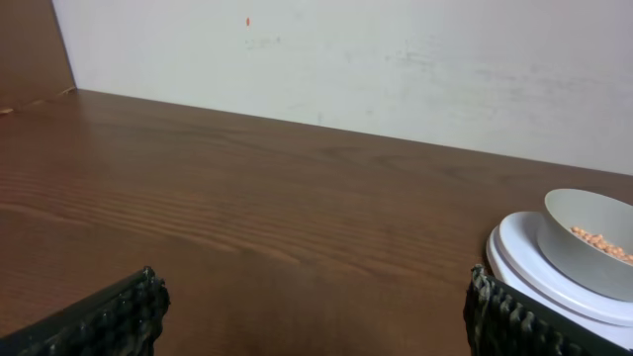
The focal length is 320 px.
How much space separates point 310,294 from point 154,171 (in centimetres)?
27.1

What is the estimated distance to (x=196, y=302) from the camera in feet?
0.87

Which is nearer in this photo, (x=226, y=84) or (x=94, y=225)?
(x=94, y=225)

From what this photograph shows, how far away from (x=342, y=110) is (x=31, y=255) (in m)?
0.47

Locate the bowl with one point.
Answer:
(588, 242)

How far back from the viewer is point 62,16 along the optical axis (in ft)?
1.84

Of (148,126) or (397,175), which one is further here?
(148,126)

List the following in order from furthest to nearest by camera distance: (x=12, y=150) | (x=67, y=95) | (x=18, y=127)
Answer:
(x=67, y=95) > (x=18, y=127) > (x=12, y=150)

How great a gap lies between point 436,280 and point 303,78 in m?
0.40

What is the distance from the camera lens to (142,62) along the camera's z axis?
0.59 metres

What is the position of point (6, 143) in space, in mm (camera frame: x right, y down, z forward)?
(-423, -47, 431)

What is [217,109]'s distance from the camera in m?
0.62

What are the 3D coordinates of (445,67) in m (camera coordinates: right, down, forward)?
(0.212, -0.185, 0.533)

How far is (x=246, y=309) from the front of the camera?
0.27 metres

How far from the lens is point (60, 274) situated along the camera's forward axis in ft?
0.89

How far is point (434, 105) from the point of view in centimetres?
56.8

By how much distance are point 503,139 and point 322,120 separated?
336 millimetres

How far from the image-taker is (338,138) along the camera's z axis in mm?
572
